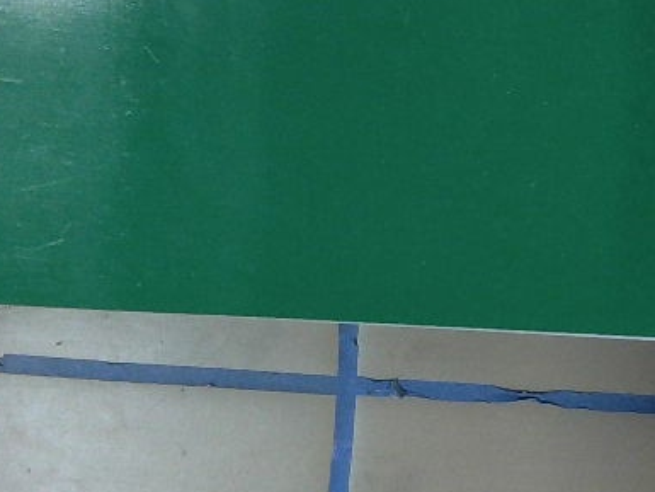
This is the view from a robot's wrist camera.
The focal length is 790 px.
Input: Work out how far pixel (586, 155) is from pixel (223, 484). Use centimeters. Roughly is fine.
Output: 25 centimeters.
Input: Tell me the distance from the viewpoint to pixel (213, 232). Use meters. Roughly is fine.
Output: 0.33 meters.
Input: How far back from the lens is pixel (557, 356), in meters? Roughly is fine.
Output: 0.39 meters.
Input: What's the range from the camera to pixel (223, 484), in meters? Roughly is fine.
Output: 0.42 meters.
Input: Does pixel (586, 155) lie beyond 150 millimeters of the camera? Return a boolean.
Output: True
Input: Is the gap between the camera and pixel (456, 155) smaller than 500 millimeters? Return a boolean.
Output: True
